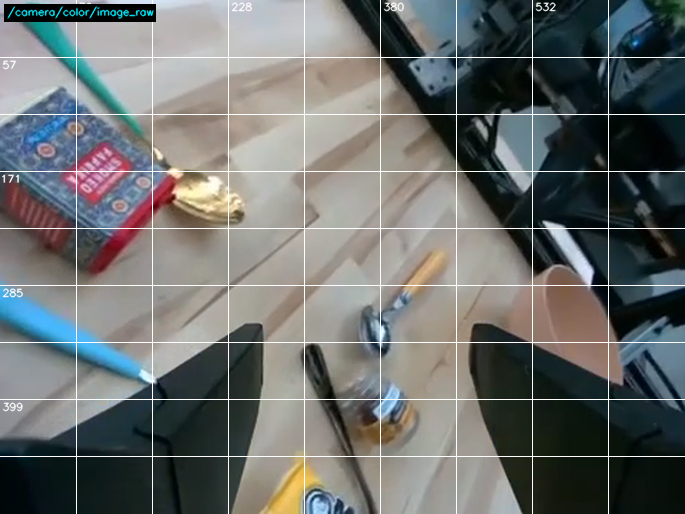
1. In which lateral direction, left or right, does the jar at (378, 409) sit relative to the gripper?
Right.
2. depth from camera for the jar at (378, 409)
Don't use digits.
Thirty-two centimetres.
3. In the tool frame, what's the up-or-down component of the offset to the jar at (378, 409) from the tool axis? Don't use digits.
Down fifteen centimetres.
